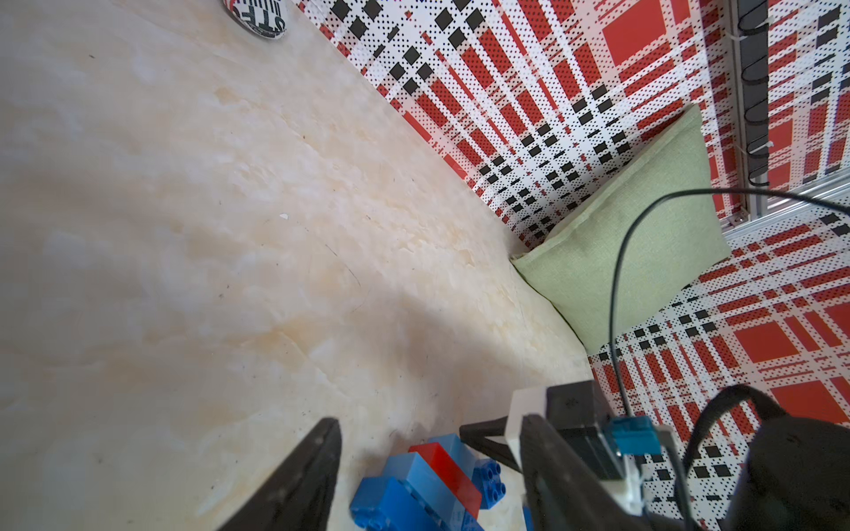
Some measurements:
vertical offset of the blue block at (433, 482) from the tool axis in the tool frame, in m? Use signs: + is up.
-0.146
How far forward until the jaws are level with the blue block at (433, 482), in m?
0.065
